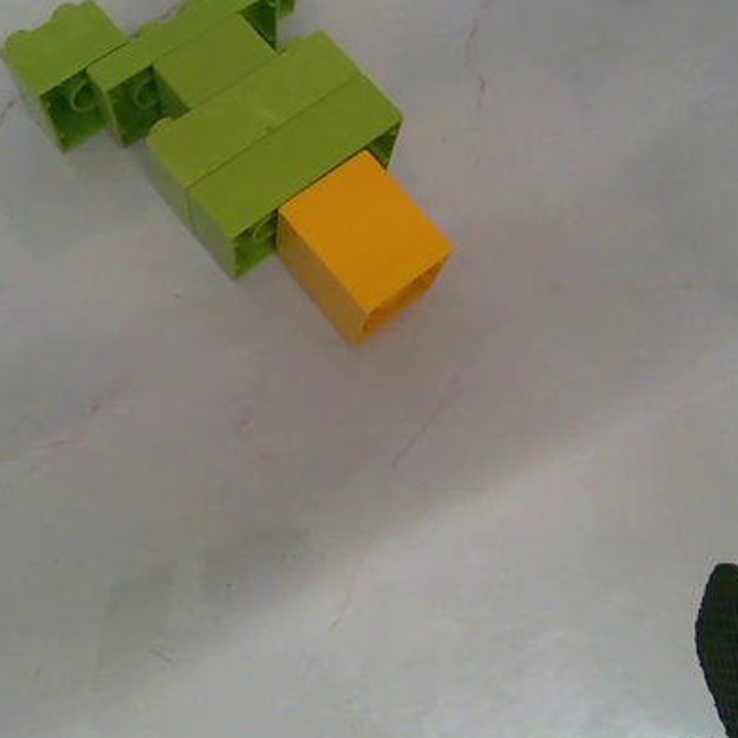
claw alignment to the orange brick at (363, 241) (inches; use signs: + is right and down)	[0.3, -0.3]
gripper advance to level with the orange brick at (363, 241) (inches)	4.7
